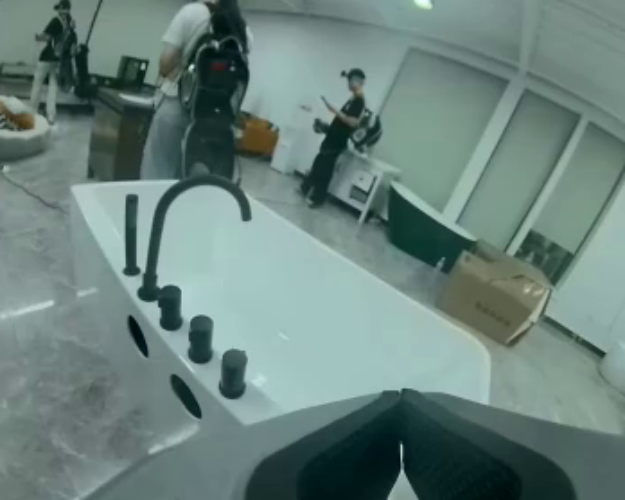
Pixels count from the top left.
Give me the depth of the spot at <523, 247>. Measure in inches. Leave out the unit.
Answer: 108.7
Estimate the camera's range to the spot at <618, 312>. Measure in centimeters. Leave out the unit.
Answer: 197.7
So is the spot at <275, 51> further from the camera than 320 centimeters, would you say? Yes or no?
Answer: yes
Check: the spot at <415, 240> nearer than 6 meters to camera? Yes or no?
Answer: yes
